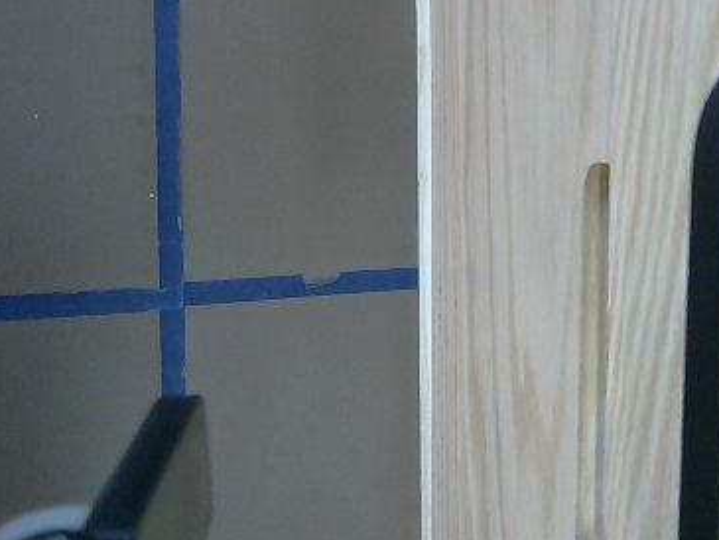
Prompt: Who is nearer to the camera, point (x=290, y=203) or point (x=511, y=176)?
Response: Point (x=511, y=176)

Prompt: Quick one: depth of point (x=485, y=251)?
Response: 34 centimeters

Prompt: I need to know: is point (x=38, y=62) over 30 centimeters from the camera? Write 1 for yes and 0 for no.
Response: 1

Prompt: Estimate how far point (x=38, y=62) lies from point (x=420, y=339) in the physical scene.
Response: 20 centimeters

